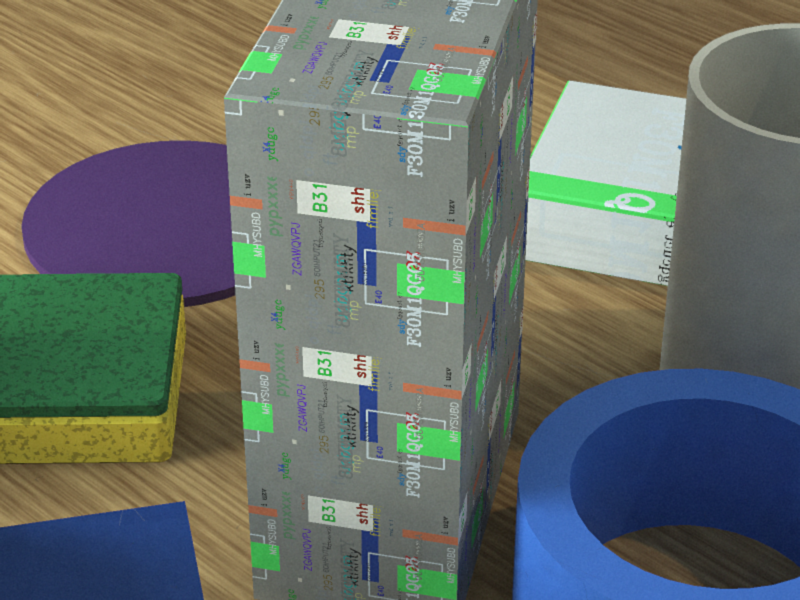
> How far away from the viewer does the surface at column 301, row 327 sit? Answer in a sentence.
It's 0.496 meters away.
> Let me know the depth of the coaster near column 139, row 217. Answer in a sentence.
I'd say 0.708 meters.
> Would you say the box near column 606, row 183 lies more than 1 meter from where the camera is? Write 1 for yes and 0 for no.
0
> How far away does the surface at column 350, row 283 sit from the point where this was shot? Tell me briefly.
Around 0.484 meters.
